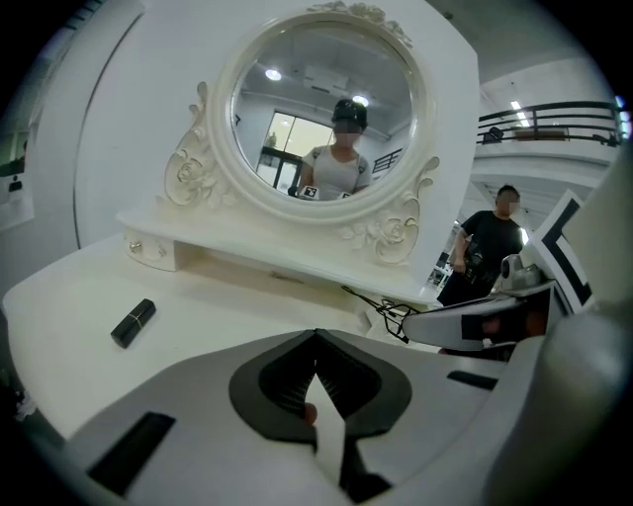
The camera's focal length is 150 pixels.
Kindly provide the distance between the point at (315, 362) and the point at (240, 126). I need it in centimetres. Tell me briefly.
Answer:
Taking depth into account, the point at (315, 362) and the point at (240, 126) are 45.3 centimetres apart.
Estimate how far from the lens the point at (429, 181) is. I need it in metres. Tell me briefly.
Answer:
The point at (429, 181) sits 0.296 metres from the camera.
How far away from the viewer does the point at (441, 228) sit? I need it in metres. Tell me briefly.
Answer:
The z-distance from the camera to the point at (441, 228) is 0.394 metres.
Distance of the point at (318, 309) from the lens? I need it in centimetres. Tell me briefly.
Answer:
Relative to the camera, the point at (318, 309) sits at a depth of 29.0 centimetres.
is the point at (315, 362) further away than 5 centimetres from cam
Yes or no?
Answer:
yes
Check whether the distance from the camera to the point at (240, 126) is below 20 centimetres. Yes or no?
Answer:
no
